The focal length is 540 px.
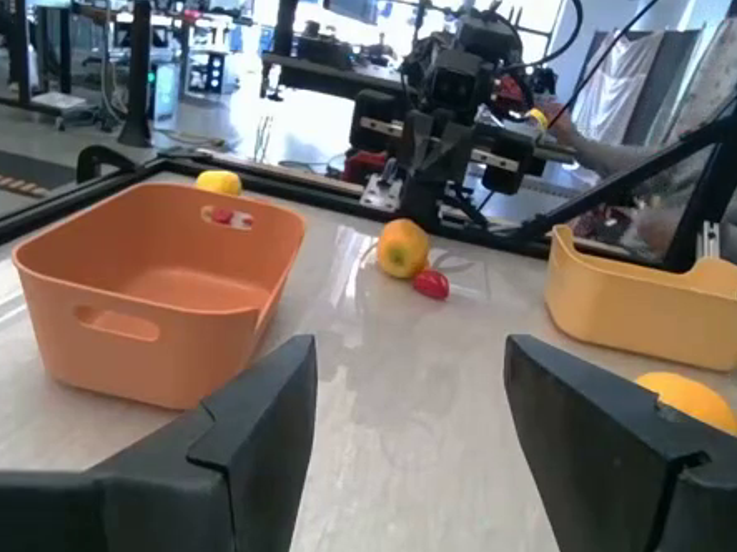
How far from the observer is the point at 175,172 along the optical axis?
0.756 meters

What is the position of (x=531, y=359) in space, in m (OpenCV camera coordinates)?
(0.028, 0.015, 0.094)

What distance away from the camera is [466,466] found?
0.339m

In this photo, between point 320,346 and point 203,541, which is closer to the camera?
point 203,541

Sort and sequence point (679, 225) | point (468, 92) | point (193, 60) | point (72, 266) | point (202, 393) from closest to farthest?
point (202, 393) < point (72, 266) < point (468, 92) < point (679, 225) < point (193, 60)

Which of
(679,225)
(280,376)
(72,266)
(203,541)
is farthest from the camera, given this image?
(679,225)

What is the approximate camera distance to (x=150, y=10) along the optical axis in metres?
3.506

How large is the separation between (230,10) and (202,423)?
485.0 cm

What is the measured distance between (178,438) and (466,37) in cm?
57.3

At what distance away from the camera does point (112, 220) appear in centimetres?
41.1

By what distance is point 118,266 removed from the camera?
1.401 ft

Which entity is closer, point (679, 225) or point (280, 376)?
point (280, 376)

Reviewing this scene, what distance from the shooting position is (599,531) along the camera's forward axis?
74mm

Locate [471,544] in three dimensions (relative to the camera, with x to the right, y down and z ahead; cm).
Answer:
(5.5, 14.3, 28.6)

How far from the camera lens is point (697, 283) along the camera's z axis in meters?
0.587

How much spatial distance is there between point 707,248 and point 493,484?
525 millimetres

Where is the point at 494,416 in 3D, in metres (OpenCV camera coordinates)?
(0.092, 0.102, 0.393)

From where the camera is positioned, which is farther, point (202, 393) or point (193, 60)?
point (193, 60)

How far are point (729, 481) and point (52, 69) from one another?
16.820 feet

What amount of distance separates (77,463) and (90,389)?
0.192 feet

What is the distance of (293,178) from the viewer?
0.805 metres

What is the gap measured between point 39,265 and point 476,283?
1.434 feet

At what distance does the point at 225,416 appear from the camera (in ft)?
0.232
